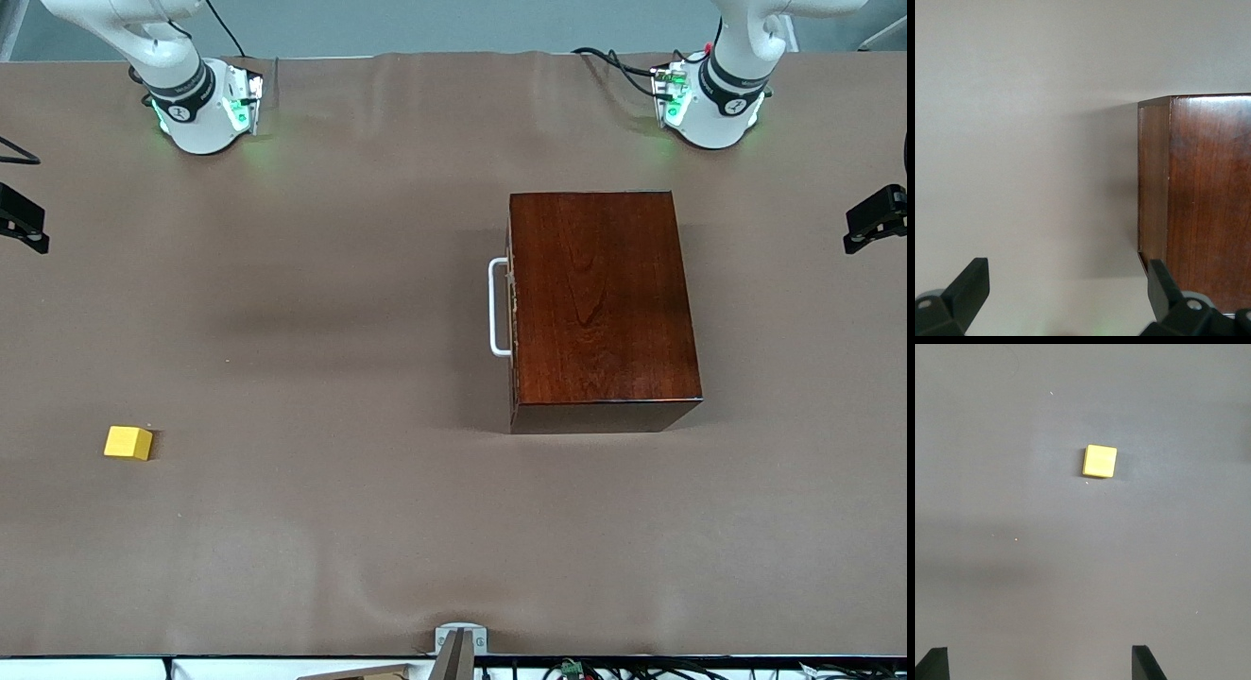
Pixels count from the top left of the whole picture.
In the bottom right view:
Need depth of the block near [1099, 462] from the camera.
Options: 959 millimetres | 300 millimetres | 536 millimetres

536 millimetres

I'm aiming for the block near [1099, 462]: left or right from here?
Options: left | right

right

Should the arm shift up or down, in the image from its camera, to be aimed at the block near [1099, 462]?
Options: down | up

up

